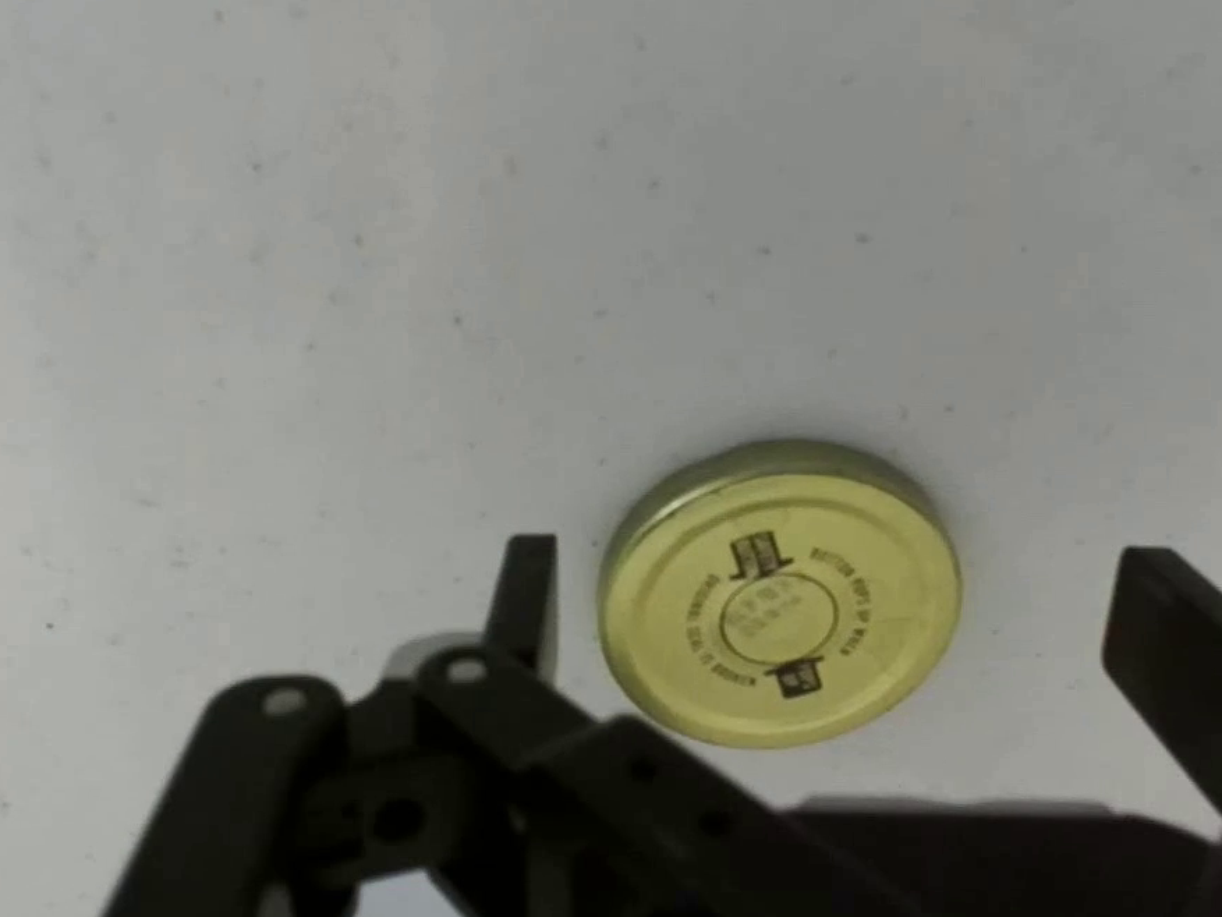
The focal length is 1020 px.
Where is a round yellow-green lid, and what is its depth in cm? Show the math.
Pixel: (780, 586)
Opposite edges: (608, 660), (942, 531)
Size in pixels = √((942 - 608)² + (660 - 531)²) = 358 px
Actual size ≈ 6.5 cm
Distance from the camera = focal length · actual size / size in pixels = 1020 · 6.5 / 358 = 18.5 cm
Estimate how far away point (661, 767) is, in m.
0.091
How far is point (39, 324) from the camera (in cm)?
15.7
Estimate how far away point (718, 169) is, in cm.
15.1
